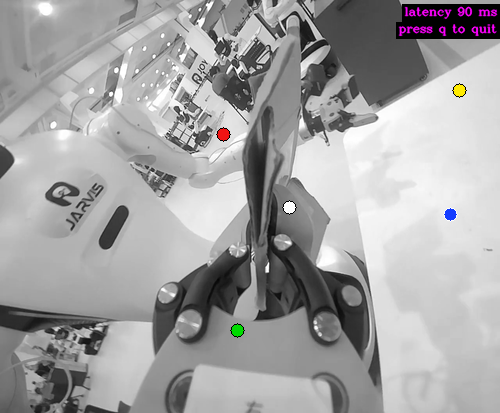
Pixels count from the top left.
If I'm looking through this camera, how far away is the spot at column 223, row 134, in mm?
Roughly 4512mm.
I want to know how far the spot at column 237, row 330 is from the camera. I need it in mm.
Roughly 58mm.
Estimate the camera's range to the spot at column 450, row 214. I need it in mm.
Roughly 352mm.
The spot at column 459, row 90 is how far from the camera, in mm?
Roughly 435mm.
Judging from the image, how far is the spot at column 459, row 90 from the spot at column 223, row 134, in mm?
Roughly 4461mm.
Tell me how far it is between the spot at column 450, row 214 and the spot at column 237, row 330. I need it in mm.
Roughly 481mm.
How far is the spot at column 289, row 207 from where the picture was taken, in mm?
Roughly 105mm.
